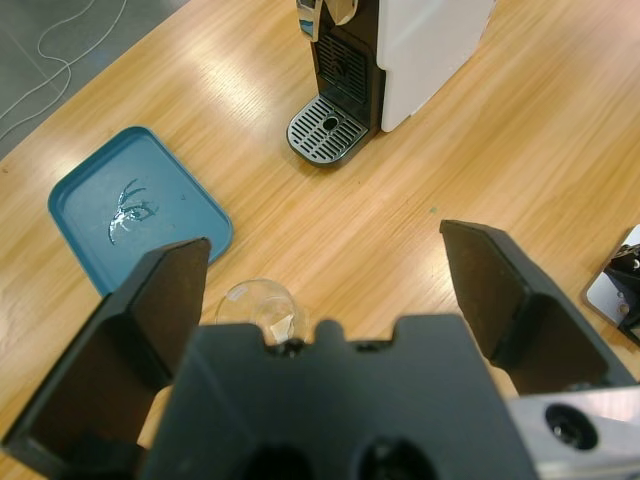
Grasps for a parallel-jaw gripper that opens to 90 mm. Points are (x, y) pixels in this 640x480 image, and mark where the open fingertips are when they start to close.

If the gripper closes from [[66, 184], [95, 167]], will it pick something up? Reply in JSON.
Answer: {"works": false, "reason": "too_narrow"}

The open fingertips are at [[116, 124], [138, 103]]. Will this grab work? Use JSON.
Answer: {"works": false, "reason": "misses"}

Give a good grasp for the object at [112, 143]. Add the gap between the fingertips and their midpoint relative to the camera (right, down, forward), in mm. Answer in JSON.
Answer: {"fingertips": [[149, 155], [173, 133]], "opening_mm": 43, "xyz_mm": [-223, -156, 400]}

